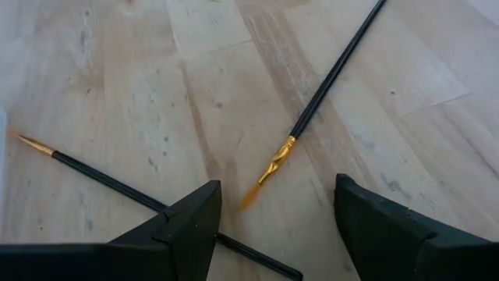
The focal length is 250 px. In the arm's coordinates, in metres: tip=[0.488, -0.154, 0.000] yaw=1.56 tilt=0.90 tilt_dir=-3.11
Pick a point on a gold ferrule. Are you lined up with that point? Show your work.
Gold ferrule: at (282, 154)
Where the gripper would land if lowered straight down: (274, 188)
Gap right in the picture: about 0.005 m
Gap up in the picture: about 0.016 m
Picture right, in the arm's axes = (cos(yaw), sin(yaw)) = (cos(1.56), sin(1.56)) = (0.011, 1.000)
Picture up, in the arm's axes = (-sin(yaw), cos(yaw)) = (-1.000, 0.011)
Move = gap right * picture right + gap up * picture up = 0.005 * (0.011, 1.000) + 0.016 * (-1.000, 0.011) = (-0.016, 0.005) m
New position = tip + move = (0.488, -0.154) + (-0.016, 0.005) = (0.472, -0.149) m
Length of the move = sqrt((-0.016)^2 + 0.005^2) = 0.017 m
Lined up (within 0.02 m)? 0.017 < 0.02, so yes
